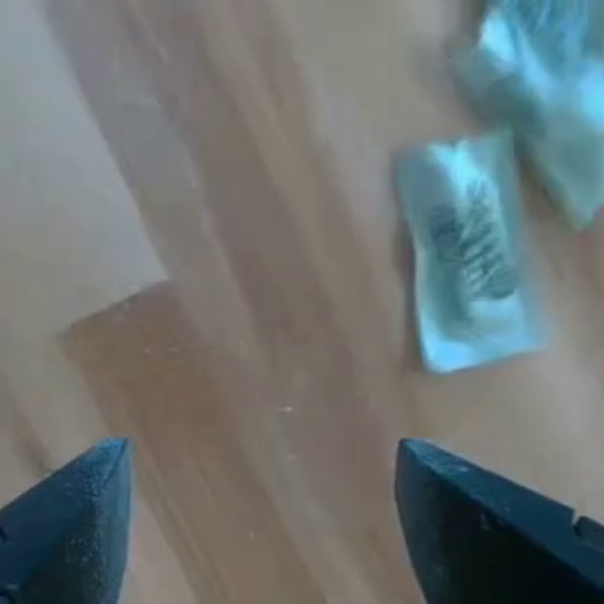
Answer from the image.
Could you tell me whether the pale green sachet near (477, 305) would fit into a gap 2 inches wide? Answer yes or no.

yes

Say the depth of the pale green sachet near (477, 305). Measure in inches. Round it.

It's roughly 7 inches from the lens.

